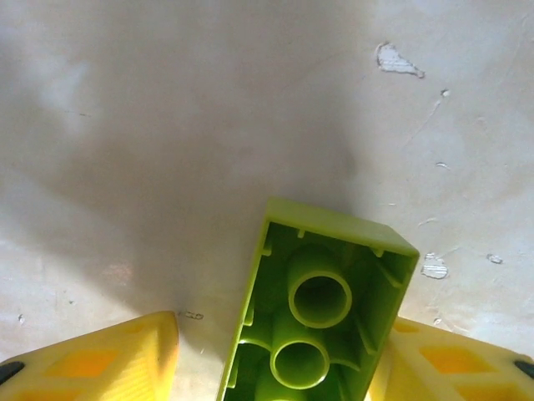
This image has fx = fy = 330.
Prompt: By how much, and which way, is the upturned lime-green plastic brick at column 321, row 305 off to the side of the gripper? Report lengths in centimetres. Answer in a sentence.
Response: In the left-right direction, the upturned lime-green plastic brick at column 321, row 305 is displaced from the claw by 1.2 centimetres right.

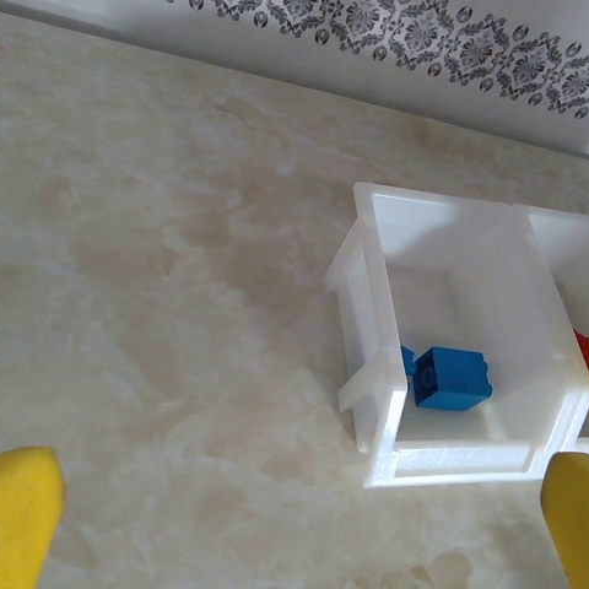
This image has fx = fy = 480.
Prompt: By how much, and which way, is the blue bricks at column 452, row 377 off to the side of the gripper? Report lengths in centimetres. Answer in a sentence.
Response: In the left-right direction, the blue bricks at column 452, row 377 is displaced from the claw by 9.7 centimetres right.

